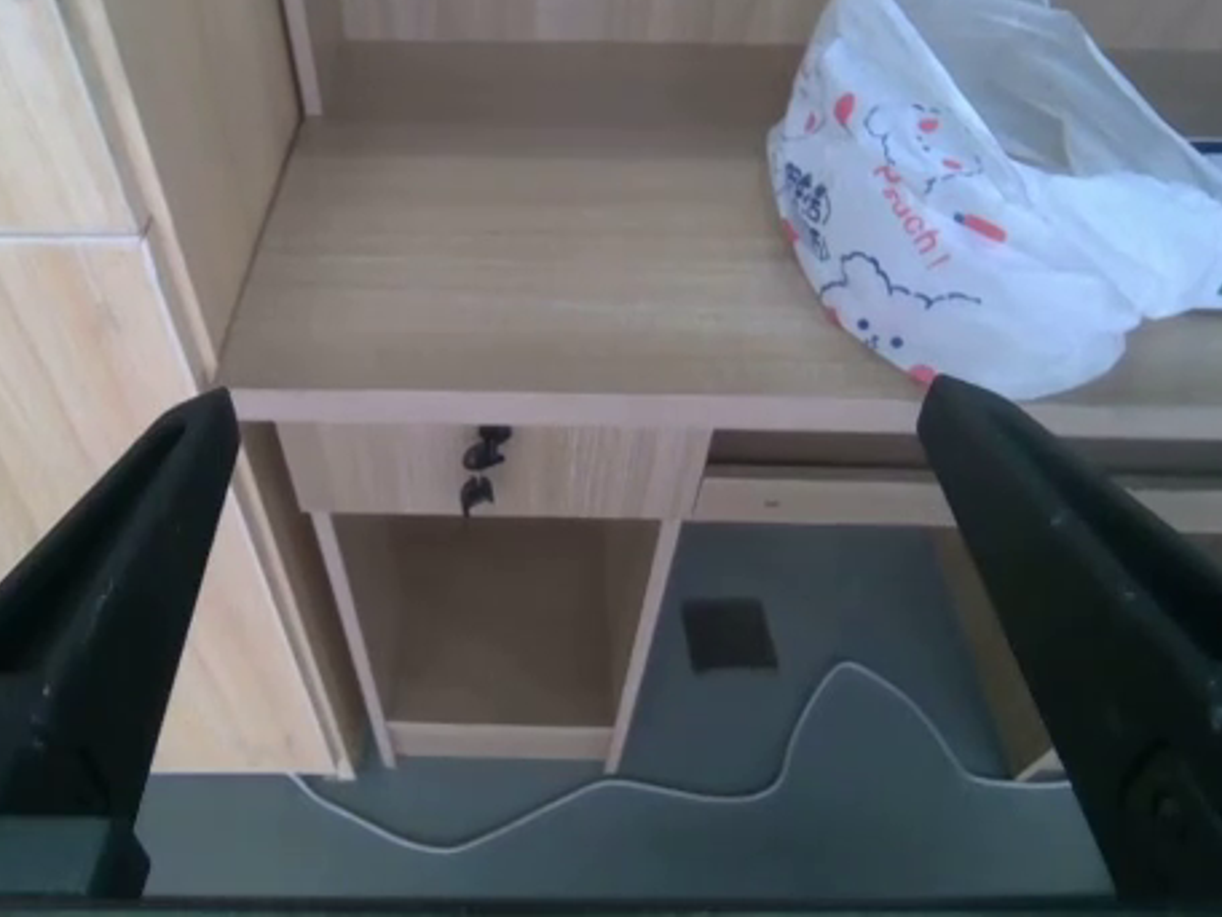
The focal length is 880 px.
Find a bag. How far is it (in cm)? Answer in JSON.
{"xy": [976, 194], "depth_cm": 44.6}
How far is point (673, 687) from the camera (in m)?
1.017
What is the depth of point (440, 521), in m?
1.027
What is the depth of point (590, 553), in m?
1.006
